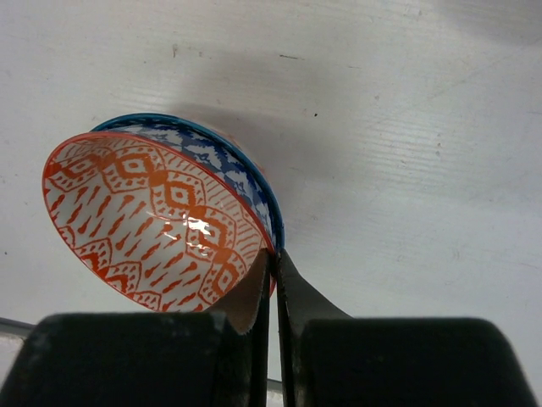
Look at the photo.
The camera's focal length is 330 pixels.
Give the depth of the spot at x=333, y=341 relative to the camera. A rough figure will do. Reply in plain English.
33mm or so.
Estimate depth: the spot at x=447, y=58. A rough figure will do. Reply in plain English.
161mm, roughly.
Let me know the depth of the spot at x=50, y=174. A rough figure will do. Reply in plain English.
Its depth is about 145mm.
